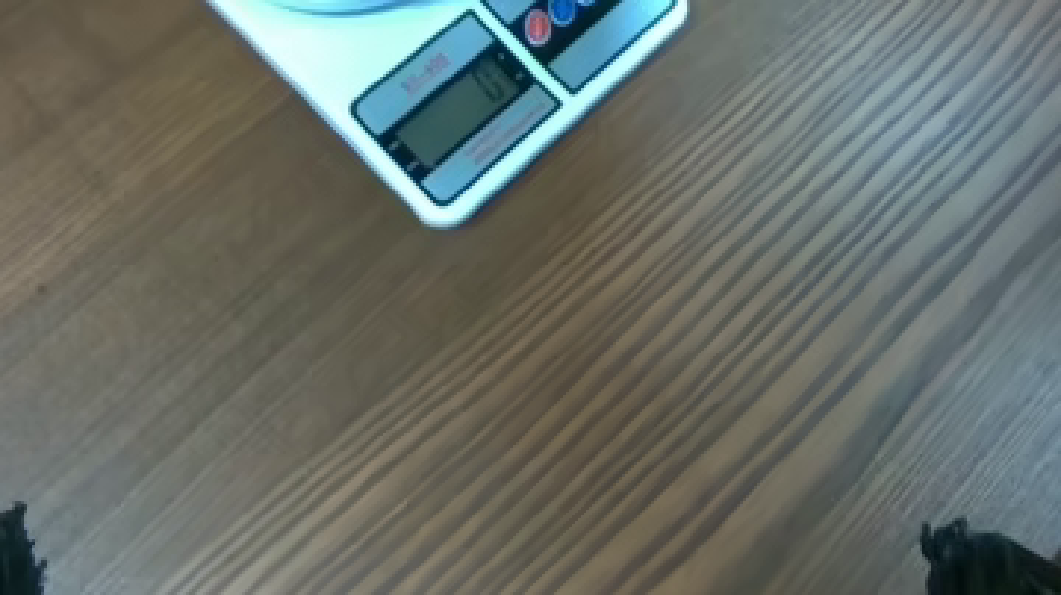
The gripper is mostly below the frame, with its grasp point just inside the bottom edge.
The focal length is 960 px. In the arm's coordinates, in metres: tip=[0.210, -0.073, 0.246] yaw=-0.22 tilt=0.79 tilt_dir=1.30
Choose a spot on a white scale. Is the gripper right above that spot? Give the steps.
White scale: pixel (452, 66)
Going straight down, the gripper lands at: (460, 561)
Offset right in the picture: about -0.007 m
Offset up in the picture: about 0.188 m
Picture right, in the arm's axes = (cos(yaw), sin(yaw)) = (cos(-0.22), sin(-0.22)) = (0.976, -0.218)
Picture up, in the arm's axes = (-sin(yaw), cos(yaw)) = (0.218, 0.976)
Move = offset right * picture right + offset up * picture up = -0.007 * (0.976, -0.218) + 0.188 * (0.218, 0.976) = (0.034, 0.185) m
Goal = tip + move = (0.210, -0.073) + (0.034, 0.185) = (0.244, 0.112) m
Distance to move = sqrt(0.034^2 + 0.185^2) = 0.188 m
Lined up (within 0.02 m)? 0.188 >= 0.02, so no
